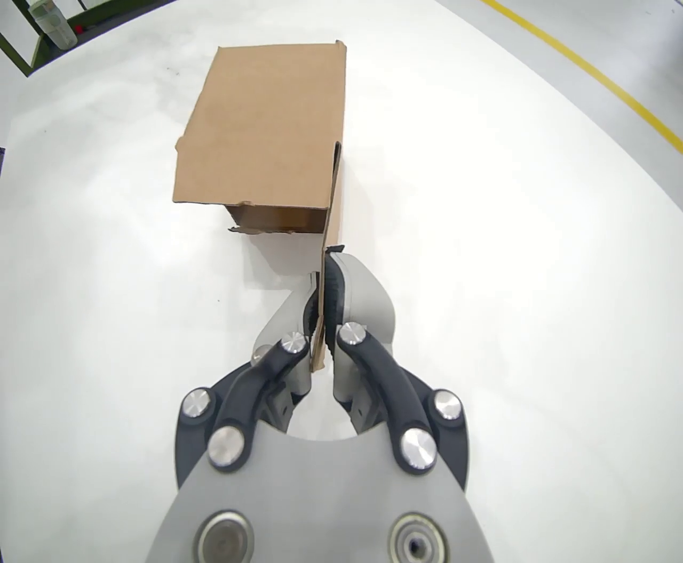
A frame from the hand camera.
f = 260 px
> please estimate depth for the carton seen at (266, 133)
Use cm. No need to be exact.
approximately 12 centimetres
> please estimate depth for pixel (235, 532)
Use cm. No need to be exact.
approximately 5 centimetres
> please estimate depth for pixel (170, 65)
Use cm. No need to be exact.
approximately 31 centimetres
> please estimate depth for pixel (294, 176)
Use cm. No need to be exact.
approximately 11 centimetres
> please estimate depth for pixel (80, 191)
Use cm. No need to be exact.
approximately 25 centimetres
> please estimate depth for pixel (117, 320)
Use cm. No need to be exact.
approximately 20 centimetres
